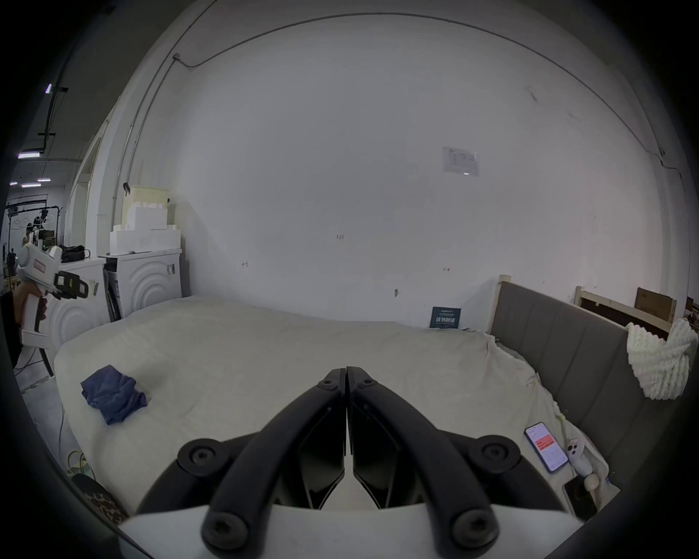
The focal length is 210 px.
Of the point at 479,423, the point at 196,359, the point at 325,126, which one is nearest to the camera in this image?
the point at 479,423

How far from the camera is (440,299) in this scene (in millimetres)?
1098

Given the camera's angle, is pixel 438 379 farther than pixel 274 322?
No

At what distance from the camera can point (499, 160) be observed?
89.8 centimetres

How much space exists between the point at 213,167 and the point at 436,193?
157.6 cm

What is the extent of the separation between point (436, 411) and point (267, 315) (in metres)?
0.96

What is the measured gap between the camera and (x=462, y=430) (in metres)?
0.37

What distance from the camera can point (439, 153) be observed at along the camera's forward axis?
0.96 m

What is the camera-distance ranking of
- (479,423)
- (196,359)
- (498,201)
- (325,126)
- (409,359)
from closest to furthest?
(479,423) < (196,359) < (409,359) < (498,201) < (325,126)

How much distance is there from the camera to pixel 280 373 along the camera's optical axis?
0.59m

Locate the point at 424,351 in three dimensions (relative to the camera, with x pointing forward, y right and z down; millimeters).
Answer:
(799, 313, 297)

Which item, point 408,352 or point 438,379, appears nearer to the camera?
point 438,379

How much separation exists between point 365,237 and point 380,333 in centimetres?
51.6

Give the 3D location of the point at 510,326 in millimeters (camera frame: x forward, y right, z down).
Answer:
(765, 753, 216)

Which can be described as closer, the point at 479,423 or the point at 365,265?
the point at 479,423

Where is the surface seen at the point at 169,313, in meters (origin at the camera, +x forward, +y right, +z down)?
(0.852, -1.007, 0.188)

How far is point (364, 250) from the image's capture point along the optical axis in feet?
3.70

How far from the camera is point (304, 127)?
1056 millimetres

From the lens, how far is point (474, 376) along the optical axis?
23.13 inches

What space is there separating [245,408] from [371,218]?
1025 millimetres

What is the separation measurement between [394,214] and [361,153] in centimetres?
40.9

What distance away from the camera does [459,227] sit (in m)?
1.02

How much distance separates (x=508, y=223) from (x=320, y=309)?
124.4 cm
